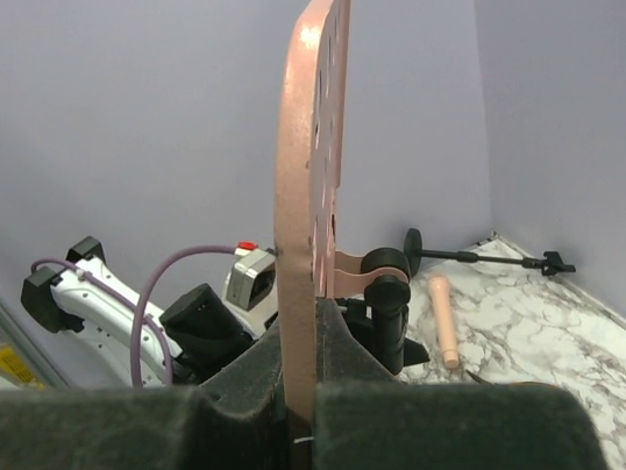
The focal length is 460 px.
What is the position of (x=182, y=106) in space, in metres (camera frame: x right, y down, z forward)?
(-0.225, -0.221, 0.799)

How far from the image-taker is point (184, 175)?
0.851 metres

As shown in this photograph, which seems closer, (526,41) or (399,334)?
(399,334)

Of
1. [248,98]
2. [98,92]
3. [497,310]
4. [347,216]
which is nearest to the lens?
[98,92]

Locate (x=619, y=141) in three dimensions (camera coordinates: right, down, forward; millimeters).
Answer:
(474, -145, 681)

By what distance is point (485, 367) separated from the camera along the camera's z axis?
2.576 feet

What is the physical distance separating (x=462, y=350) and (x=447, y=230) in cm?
34.7

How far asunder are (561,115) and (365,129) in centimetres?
35.5

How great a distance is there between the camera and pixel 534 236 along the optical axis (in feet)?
3.188

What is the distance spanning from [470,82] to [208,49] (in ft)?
1.733

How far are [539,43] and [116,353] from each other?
82.4cm

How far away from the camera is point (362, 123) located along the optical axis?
2.979ft

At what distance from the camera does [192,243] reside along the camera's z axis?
2.998ft

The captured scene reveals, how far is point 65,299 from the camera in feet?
1.776

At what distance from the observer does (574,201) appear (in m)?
0.822

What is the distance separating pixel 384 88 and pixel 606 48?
378mm

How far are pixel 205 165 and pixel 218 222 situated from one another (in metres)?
0.118

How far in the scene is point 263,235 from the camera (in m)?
0.950

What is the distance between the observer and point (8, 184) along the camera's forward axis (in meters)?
0.775

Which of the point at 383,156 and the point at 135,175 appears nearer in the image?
the point at 135,175

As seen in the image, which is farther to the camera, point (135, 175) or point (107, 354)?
point (135, 175)

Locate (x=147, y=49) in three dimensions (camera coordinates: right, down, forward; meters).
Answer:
(-0.266, -0.298, 0.747)

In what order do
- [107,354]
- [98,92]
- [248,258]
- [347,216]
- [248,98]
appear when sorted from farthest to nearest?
[347,216] > [248,98] > [98,92] > [107,354] > [248,258]
